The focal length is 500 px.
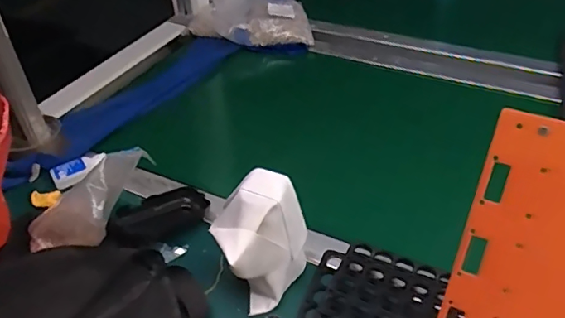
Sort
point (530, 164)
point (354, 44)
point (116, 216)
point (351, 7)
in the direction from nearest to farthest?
point (530, 164), point (116, 216), point (354, 44), point (351, 7)

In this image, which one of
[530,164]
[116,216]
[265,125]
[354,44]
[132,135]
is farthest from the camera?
[265,125]

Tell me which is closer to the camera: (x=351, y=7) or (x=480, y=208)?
(x=480, y=208)

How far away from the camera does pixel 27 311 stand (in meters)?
0.490

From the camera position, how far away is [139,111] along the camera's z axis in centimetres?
82.3

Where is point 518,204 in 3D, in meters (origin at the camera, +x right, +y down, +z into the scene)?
(0.180, 0.035, 0.386)

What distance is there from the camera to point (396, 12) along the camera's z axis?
1319 mm

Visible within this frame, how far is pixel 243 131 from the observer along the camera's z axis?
1075 millimetres

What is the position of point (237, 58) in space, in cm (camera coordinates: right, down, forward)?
(-8.6, -19.1, 95.8)

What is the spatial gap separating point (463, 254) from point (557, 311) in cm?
7.6

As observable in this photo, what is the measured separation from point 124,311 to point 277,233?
168 mm

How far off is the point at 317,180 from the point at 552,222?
2.541 ft

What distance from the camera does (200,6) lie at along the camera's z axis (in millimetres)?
1077

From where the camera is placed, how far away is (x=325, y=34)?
957 mm

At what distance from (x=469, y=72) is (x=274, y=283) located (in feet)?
1.885

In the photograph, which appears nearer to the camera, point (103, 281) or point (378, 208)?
point (103, 281)

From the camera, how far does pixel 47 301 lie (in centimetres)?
49.9

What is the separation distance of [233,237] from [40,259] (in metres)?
0.213

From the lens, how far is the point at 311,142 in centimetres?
110.6

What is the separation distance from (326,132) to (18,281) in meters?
0.709

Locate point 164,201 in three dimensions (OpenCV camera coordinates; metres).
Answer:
(-0.146, 0.053, 0.624)

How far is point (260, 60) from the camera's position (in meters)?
0.969

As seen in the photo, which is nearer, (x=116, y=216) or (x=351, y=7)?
(x=116, y=216)
